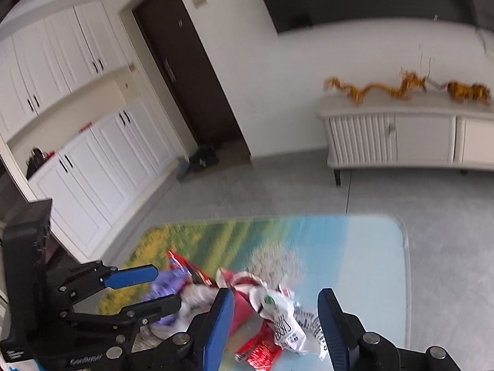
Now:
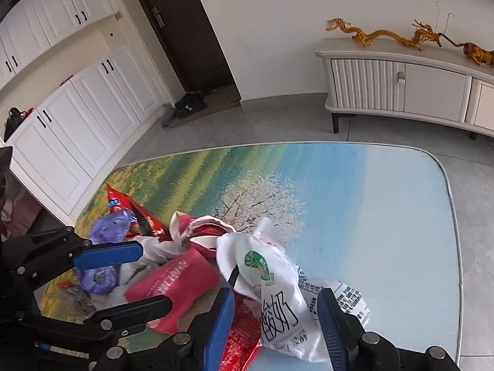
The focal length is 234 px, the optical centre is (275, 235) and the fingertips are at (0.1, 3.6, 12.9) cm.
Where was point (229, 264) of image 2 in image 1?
[257, 303]
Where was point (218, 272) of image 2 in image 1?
[252, 309]
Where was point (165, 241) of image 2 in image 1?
[213, 288]
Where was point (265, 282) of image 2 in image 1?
[275, 310]
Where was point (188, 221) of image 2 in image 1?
[230, 276]
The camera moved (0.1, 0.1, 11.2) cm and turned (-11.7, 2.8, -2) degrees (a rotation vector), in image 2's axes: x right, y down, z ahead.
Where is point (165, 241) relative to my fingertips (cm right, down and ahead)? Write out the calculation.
Match in image 1: (213, 288)
Lens distortion: too large to triangulate
Depth ≈ 21.0 cm
Right of the camera ≈ -10.7 cm
Down from the camera ≈ 0.5 cm
From the fingertips = (right, down, depth) - fingertips = (-10.7, 0.5, 21.0) - (0.1, 3.6, 12.9) = (-10.8, -3.1, 8.1) cm
Would closing now pinch that exact spot? no
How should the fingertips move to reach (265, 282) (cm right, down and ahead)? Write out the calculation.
Match in image 1: (275, 310)
Lens distortion: too large to triangulate
Depth ≈ 12.2 cm
Right of the camera = (x - centre x) × depth / focal length = (265 - 275) × 12.2 / 234 = -0.5 cm
Down from the camera = (y - centre y) × depth / focal length = (282 - 235) × 12.2 / 234 = 2.5 cm
From the fingertips = (right, down, depth) - fingertips = (-0.5, 2.5, 12.2) - (0.1, 3.6, 12.9) = (-0.6, -1.1, -0.7) cm
Would closing now pinch that exact spot? maybe
